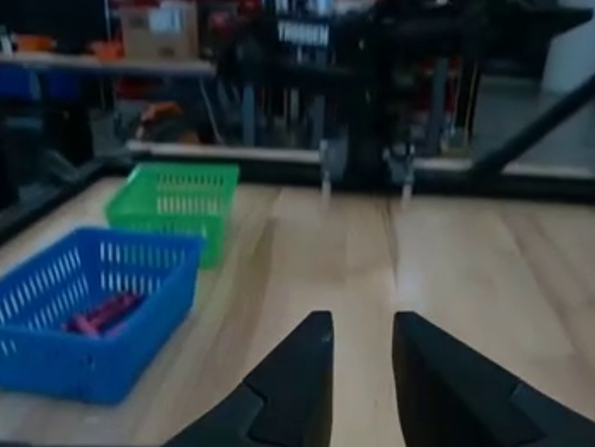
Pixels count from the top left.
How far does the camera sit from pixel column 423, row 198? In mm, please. 725
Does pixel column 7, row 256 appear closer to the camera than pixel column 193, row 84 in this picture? yes
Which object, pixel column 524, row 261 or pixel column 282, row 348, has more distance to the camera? pixel column 524, row 261
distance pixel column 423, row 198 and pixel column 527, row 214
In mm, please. 132
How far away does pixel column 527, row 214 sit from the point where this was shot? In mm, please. 685
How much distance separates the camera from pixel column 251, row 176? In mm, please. 768
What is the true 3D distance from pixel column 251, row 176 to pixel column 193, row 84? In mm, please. 2498
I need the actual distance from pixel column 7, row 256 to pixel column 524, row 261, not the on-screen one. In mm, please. 511
